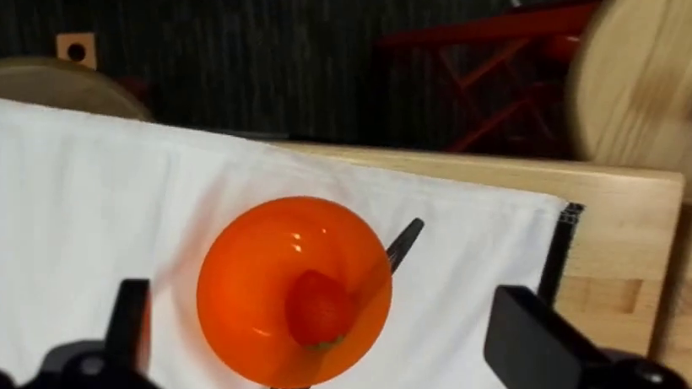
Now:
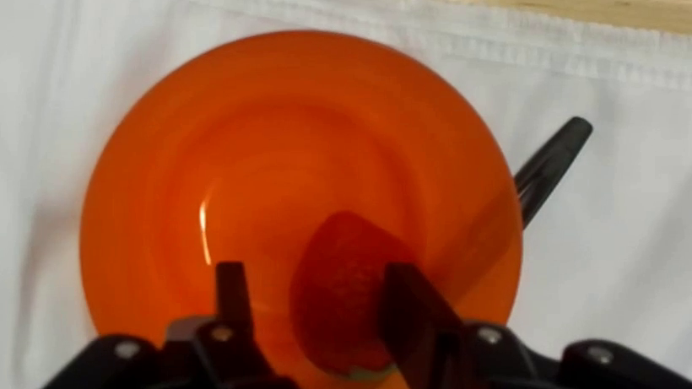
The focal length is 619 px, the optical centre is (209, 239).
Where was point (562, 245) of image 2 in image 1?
[412, 279]
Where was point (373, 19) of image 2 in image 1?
[324, 173]
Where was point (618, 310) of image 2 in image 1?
[437, 308]
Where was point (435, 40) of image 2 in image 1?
[353, 183]
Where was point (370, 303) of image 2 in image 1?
[329, 314]
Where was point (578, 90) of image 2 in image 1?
[418, 205]
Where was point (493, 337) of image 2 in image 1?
on the gripper
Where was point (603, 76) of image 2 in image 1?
[428, 200]
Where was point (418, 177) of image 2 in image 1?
[349, 256]
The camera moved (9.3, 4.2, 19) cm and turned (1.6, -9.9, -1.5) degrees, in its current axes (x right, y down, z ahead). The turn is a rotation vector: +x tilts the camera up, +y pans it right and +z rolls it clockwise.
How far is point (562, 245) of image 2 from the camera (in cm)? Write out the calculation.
Match in image 1: (412, 279)
Lens distortion: small
Corrected for the turn = (412, 279) rotated by (-1.6, 9.9, 1.5) degrees = (538, 307)
Parallax in y = 307 − 245 = 62 px
Pixels from centre = 307 − 239 = 68 px
Depth = (focal length × move down − pixels from centre × move ahead) / parallax = (619 × 4.2 − 68 × 19) / 62 = (2599.8 − 1292) / 62 = 1307.8 / 62 = 21.1 cm
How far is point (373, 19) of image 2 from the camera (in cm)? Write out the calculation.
Match in image 1: (324, 173)
Lens distortion: small
Corrected for the turn = (324, 173) rotated by (-1.6, 9.9, 1.5) degrees = (441, 192)
Parallax in y = 192 − 19 = 173 px
Pixels from centre = 192 − 239 = -47 px
Depth = (focal length × move down − pixels from centre × move ahead) / parallax = (619 × 4.2 − (-47) × 19) / 173 = (2599.8 − (-893)) / 173 = 3492.8 / 173 = 20.2 cm
